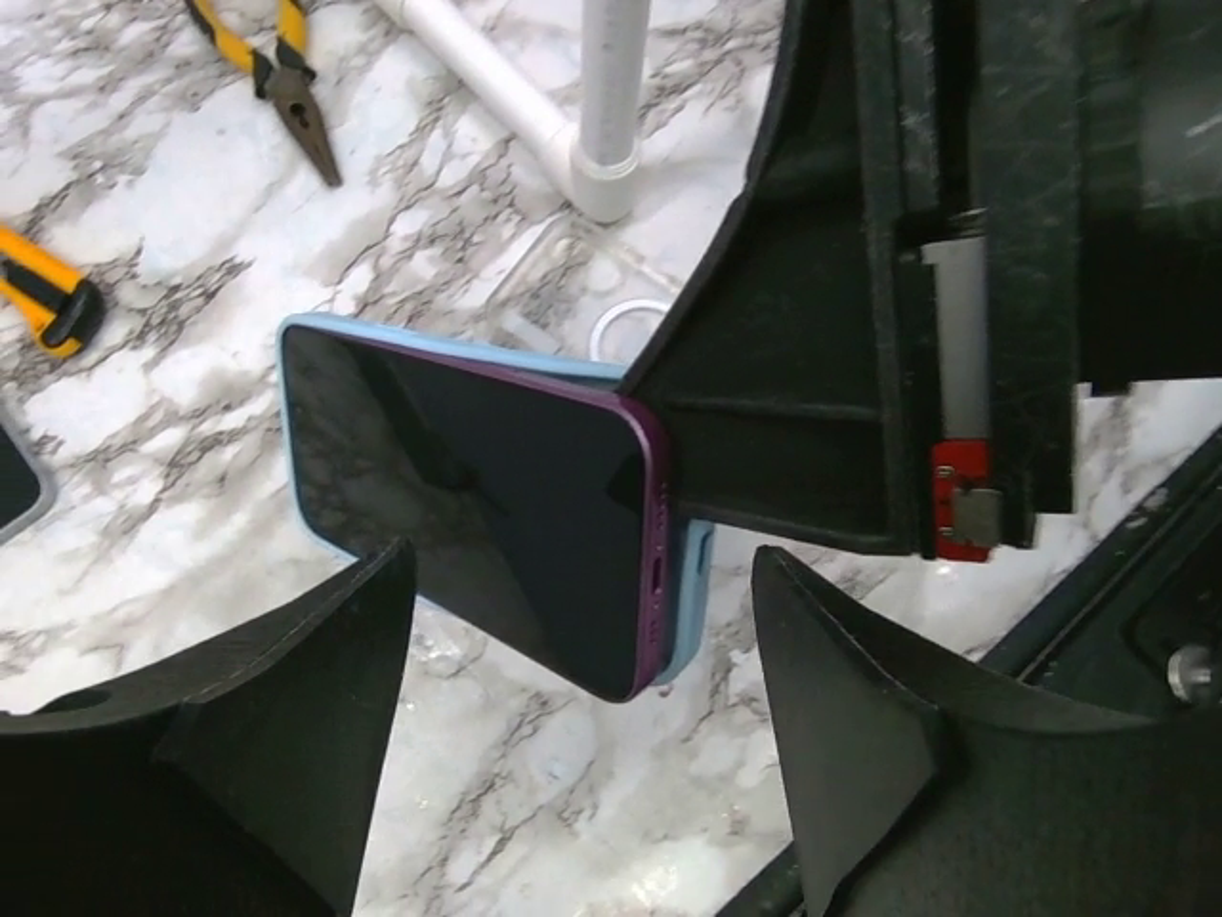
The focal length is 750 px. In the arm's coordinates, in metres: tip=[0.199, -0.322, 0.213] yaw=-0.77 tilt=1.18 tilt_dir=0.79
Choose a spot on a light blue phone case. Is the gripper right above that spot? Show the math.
Light blue phone case: pixel (690, 562)
Going straight down, the gripper lands at: (583, 574)
Error right in the picture ≈ 0.024 m
Error up in the picture ≈ 0.002 m
Picture right, in the arm's axes = (cos(yaw), sin(yaw)) = (cos(-0.77), sin(-0.77)) = (0.718, -0.696)
Picture up, in the arm's axes = (-sin(yaw), cos(yaw)) = (0.696, 0.718)
Move = error right × picture right + error up × picture up = 0.024 × (0.718, -0.696) + 0.002 × (0.696, 0.718) = (0.019, -0.015) m
Target = tip + move = (0.199, -0.322) + (0.019, -0.015) = (0.218, -0.337) m
Length of the move = √(0.019² + (-0.015)²) = 0.024 m
Lined up (within 0.02 m)? 0.024 ≥ 0.02, so no
